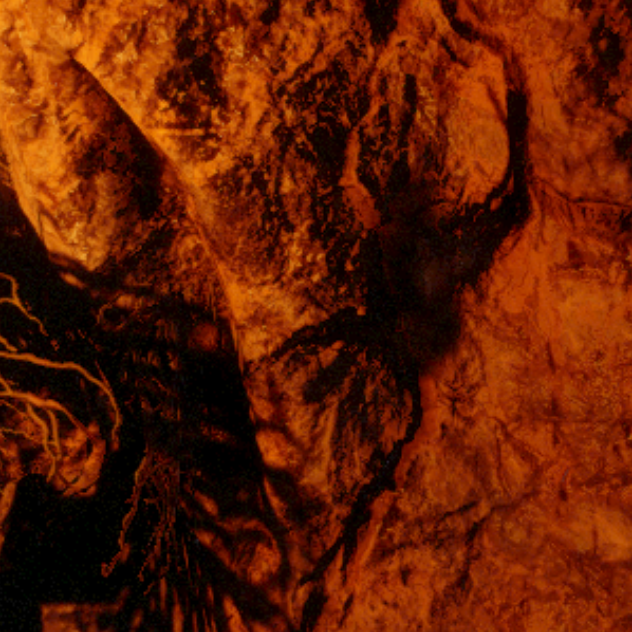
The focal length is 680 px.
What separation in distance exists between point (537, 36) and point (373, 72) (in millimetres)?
426

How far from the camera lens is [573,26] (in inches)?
48.2

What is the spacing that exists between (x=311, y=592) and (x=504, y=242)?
963 mm

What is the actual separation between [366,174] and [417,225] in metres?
0.18

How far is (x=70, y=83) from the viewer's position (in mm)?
1690

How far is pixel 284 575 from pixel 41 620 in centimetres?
100

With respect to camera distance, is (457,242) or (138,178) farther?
(138,178)

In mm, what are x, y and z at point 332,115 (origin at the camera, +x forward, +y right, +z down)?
(1576, 48, -465)

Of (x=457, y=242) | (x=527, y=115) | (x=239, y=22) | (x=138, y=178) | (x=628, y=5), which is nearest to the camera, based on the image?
(x=628, y=5)

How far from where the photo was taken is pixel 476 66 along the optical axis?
153 cm

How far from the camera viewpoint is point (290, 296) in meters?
1.59

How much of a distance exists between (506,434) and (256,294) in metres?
0.68

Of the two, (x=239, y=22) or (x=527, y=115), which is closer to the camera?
(x=527, y=115)

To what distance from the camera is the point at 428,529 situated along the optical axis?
1626 millimetres

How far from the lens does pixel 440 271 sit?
1.68 m

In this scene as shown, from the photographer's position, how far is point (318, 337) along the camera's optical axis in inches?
63.2

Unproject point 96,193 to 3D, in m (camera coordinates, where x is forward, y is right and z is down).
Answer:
(1.78, -0.52, -0.30)

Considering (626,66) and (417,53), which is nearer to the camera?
(626,66)

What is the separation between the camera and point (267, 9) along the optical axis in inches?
61.8

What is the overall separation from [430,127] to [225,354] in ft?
2.57

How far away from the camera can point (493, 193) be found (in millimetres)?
1605

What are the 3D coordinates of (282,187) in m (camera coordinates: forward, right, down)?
(1.56, -0.06, -0.29)

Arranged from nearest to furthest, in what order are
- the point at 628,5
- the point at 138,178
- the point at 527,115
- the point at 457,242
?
the point at 628,5
the point at 527,115
the point at 457,242
the point at 138,178
